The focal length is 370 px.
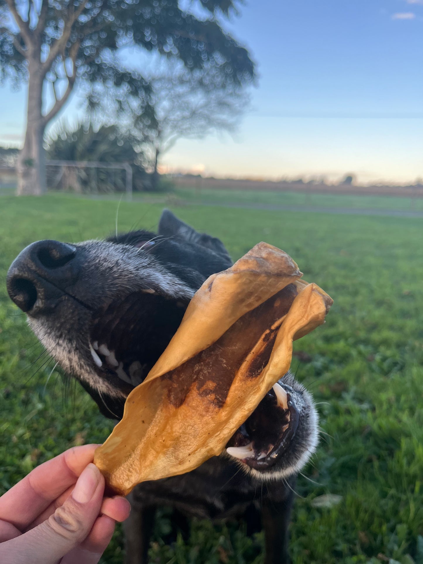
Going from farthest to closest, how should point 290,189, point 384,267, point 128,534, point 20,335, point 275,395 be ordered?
point 290,189 > point 384,267 > point 20,335 > point 128,534 > point 275,395

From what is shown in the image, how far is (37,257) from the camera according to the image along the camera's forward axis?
1.14 meters

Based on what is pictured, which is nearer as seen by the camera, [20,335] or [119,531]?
[119,531]

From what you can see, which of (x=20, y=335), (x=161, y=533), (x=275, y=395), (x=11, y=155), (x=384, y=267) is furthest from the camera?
(x=11, y=155)

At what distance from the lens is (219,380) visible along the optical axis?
4.02 ft

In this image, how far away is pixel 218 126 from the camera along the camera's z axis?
82.1ft

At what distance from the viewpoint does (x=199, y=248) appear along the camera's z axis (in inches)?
80.9

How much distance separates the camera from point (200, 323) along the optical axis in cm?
109

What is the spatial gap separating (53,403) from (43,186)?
1670 centimetres

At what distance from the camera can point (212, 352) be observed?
1246mm

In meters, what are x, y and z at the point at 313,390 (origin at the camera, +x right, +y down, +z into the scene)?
(0.82, 0.87, 2.94)

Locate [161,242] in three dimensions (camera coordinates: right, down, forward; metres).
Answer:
(-0.25, -0.19, 1.81)

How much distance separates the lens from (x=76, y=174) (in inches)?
760

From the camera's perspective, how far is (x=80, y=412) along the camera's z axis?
2.58 meters

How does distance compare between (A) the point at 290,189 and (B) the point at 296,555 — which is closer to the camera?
(B) the point at 296,555

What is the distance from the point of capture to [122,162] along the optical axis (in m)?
20.9

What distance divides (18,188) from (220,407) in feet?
61.7

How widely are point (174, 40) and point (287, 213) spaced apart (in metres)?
10.4

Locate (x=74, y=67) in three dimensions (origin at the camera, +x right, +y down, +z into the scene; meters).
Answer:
(-6.24, -9.76, 16.64)

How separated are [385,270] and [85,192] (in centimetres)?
1611

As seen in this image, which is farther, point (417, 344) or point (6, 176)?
point (6, 176)

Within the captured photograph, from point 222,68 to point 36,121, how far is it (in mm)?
10125

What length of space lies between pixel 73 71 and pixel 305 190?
15.2 metres
